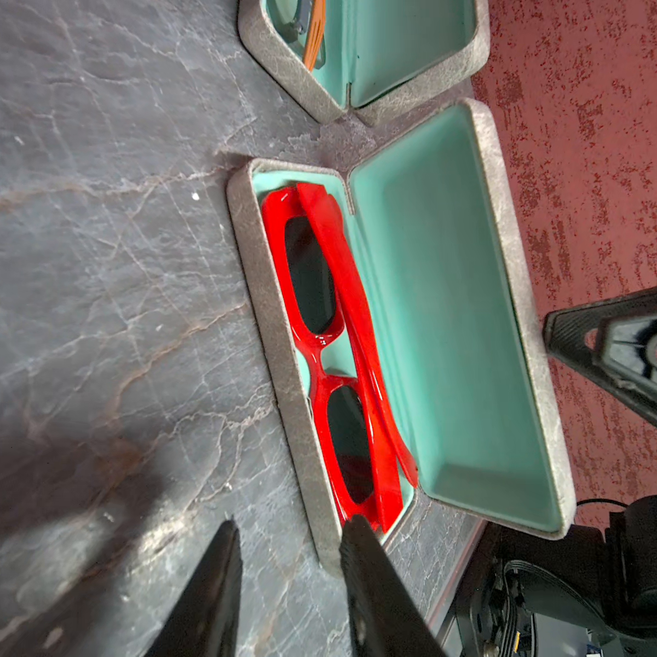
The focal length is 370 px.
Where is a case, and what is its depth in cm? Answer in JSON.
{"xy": [402, 49], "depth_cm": 18.5}
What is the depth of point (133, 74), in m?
0.126
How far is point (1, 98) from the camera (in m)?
0.097
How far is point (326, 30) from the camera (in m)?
0.208
